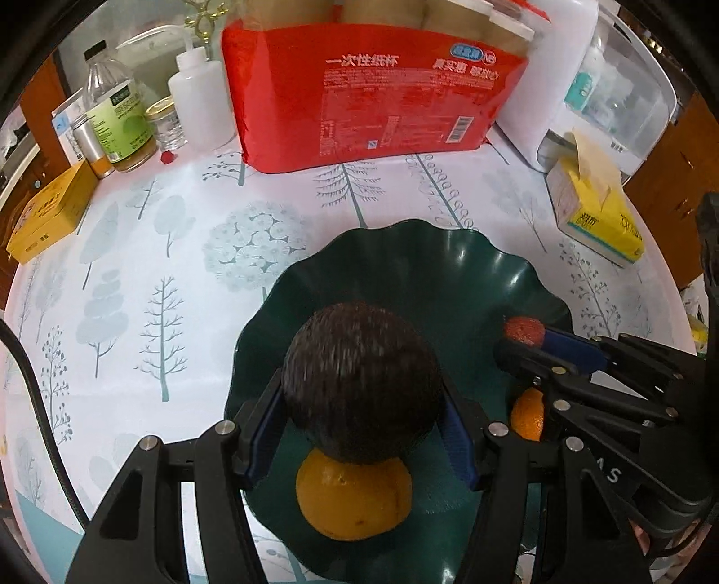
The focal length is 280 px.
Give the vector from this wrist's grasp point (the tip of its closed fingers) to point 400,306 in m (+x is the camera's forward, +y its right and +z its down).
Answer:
(0.048, 0.028, -0.033)

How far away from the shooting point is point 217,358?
16.1 centimetres

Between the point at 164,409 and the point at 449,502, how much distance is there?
0.629 ft

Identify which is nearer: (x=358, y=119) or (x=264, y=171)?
(x=358, y=119)

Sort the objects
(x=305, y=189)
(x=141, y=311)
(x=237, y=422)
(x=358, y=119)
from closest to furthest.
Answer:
(x=237, y=422), (x=141, y=311), (x=358, y=119), (x=305, y=189)

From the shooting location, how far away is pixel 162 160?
23.4 cm

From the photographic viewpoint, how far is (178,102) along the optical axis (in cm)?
18.4

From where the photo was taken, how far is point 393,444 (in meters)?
0.080

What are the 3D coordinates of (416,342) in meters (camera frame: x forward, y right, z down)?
(0.091, 0.020, 0.013)

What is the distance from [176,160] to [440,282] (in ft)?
1.052

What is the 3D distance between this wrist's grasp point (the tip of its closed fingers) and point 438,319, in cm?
7.5

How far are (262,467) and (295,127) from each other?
0.732 feet

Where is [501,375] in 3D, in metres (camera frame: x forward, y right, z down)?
(0.163, 0.096, 0.048)

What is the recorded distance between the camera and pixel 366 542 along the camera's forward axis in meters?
0.113

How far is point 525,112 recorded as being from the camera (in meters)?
0.238

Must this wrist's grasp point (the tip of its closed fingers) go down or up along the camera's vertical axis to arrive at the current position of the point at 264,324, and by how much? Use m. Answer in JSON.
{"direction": "up", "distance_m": 0.024}

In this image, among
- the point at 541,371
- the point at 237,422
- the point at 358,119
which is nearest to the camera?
the point at 237,422

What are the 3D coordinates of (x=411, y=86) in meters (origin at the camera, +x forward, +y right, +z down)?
(0.172, 0.044, -0.178)

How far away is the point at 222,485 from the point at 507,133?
448 mm

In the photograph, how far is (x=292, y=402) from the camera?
0.275 ft

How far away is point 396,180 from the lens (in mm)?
241

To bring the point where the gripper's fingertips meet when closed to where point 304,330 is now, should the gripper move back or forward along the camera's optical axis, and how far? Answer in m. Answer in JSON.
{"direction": "back", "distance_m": 0.035}

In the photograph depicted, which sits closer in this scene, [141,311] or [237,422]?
[237,422]

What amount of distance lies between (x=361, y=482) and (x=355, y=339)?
0.202ft

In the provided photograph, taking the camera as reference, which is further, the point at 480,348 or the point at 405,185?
the point at 405,185

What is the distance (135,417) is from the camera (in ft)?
0.442

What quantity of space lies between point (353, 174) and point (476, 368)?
198 millimetres
